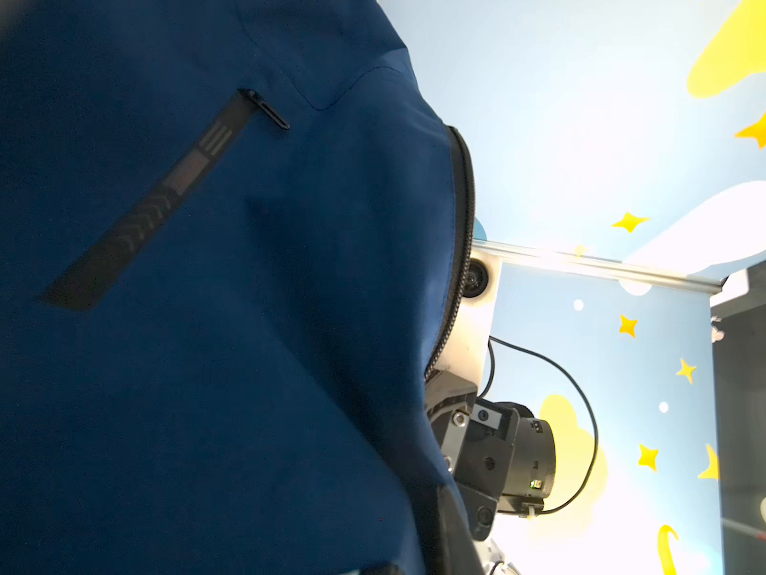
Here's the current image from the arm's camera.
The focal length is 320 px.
Does aligning the hand with the zipper teeth at (465, 158) involve moving right? True or false?
=> true
Along the approach axis only, how far from the fingertips to the zipper teeth at (465, 158)? Tell me briefly.
=> Approximately 92 mm.
Wrist camera view: which way, up or down, to aim the gripper at the zipper teeth at (465, 158)? Answer in a sentence.
=> Go up to aim at the zipper teeth at (465, 158).
